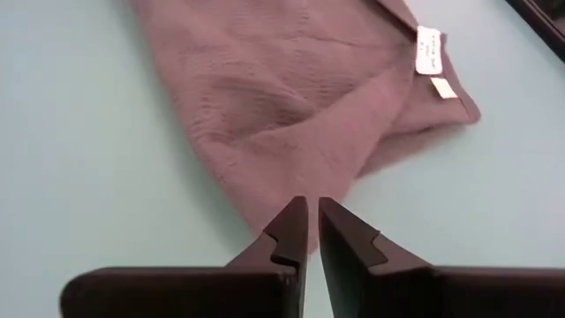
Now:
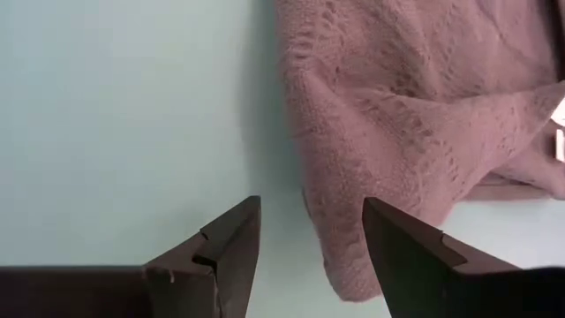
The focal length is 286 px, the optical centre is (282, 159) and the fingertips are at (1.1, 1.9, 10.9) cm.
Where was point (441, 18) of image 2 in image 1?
[291, 62]
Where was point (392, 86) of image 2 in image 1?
[277, 121]
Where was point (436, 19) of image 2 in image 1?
[287, 65]
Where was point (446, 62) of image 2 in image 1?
[315, 83]
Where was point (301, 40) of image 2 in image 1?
[195, 127]
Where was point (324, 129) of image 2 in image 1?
[228, 173]
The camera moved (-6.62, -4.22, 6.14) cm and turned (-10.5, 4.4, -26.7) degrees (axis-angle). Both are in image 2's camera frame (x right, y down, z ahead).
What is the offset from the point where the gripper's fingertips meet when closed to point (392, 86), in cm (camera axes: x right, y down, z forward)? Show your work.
Same point in image 1: (277, 121)
Lens distortion: small
Without the rotation = (277, 121) rotated by (10.5, -4.4, 26.7) degrees = (286, 64)
Disparity in x = 286 - 392 = -106 px
Pixels from centre = 286 - 282 = 4 px
Depth = (focal length * move right - pixels from centre * move ahead) / disparity = (286 * (-6.62) - 4 * 6.14) / (-106) = (-1893.32 - 24.56) / (-106) = -1917.88 / (-106) = 18.1 cm
Right of the camera = (x - centre x) * depth / focal length = (392 - 282) * 18.1 / 286 = 7.0 cm
Down from the camera = (y - centre y) * depth / focal length = (86 - 159) * 18.1 / 286 = -4.6 cm
Offset = (right, down, depth) - fingertips = (7.0, -4.6, 18.1) - (1.1, 1.9, 10.9) = (5.9, -6.5, 7.2) cm
Between the fingers? no
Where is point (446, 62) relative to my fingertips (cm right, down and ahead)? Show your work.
Same point in image 1: (315, 83)
Lens distortion: small
Without the rotation = (315, 83) rotated by (10.5, -4.4, 26.7) degrees = (340, 46)
Disparity in x = 340 - 446 = -106 px
Pixels from centre = 340 - 282 = 58 px
Depth = (focal length * move right - pixels from centre * move ahead) / disparity = (286 * (-6.62) - 58 * 6.14) / (-106) = (-1893.32 - 356.12) / (-106) = -2249.44 / (-106) = 21.2 cm
Right of the camera: about 12.3 cm
Down from the camera: about -7.3 cm
Offset = (right, down, depth) - fingertips = (12.3, -7.3, 21.2) - (1.1, 1.9, 10.9) = (11.2, -9.2, 10.3) cm
Between the fingers? no
